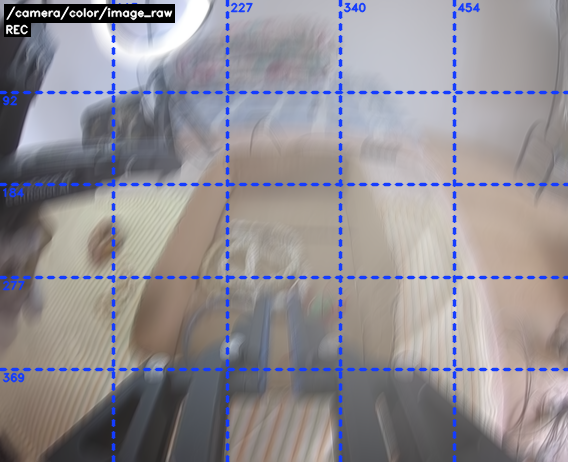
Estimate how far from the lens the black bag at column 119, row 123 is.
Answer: 16.7 in
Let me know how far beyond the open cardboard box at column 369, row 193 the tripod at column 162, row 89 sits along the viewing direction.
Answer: 4.4 in
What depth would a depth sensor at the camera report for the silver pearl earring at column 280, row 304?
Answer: 7.7 in
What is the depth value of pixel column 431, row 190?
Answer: 12.4 in
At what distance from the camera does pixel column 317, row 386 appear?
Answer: 2.6 in
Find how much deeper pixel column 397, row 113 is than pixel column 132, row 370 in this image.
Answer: 20.3 in
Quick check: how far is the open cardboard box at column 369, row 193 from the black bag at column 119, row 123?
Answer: 21.0 in
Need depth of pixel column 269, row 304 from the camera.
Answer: 4.2 in
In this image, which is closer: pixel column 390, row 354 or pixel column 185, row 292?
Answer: pixel column 390, row 354
